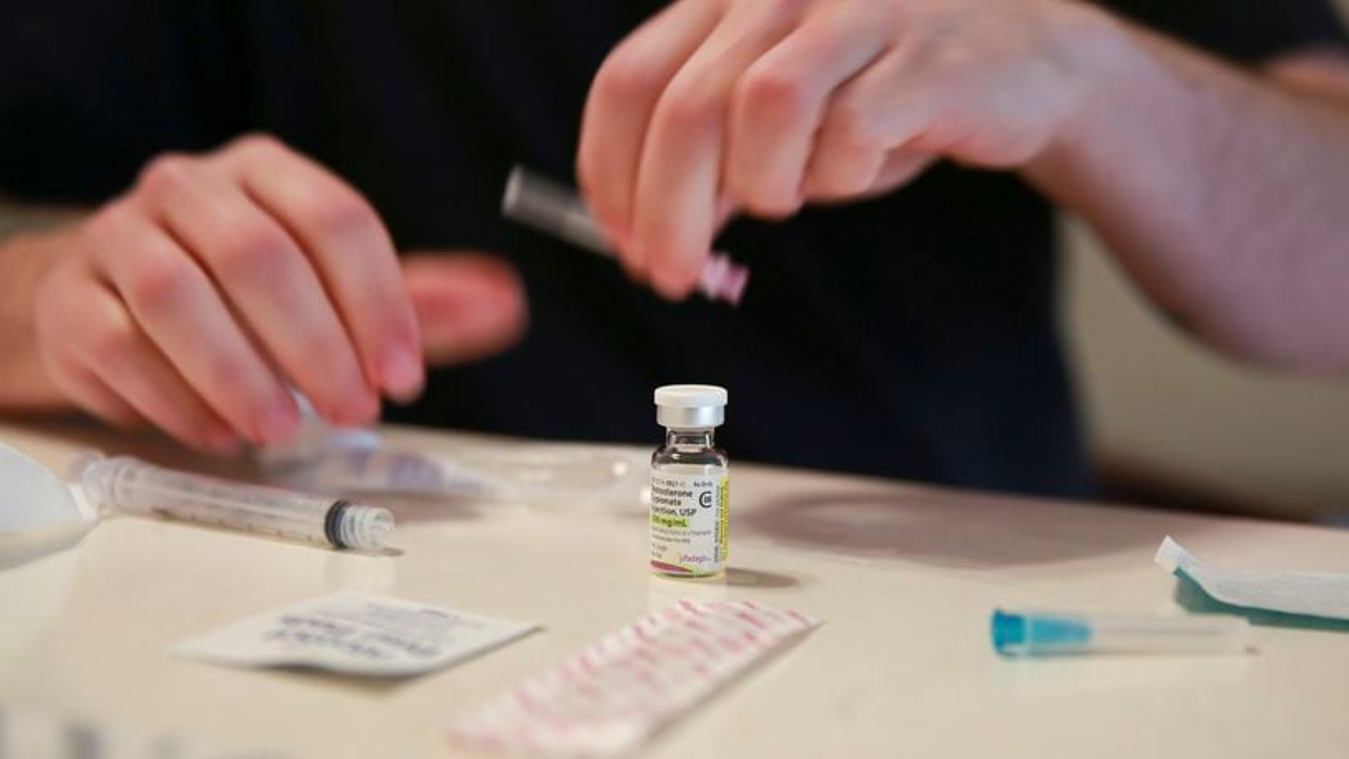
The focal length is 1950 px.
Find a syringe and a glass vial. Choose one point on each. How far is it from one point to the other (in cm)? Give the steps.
Syringe: pixel (229, 502), depth ≈ 41.5 cm
Glass vial: pixel (690, 484), depth ≈ 37.7 cm
Offset in the image plane ≈ 9.8 cm
Depth offset = 41.5 − 37.7 = 3.8 cm
Total distance = √(offset in the image plane² + depth offset²) = √(9.8² + 3.8²) = 10.5 cm
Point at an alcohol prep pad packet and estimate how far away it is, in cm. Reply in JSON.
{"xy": [355, 638], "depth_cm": 33.7}
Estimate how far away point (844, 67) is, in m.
0.413
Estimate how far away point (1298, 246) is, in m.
0.558
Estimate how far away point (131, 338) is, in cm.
44.0
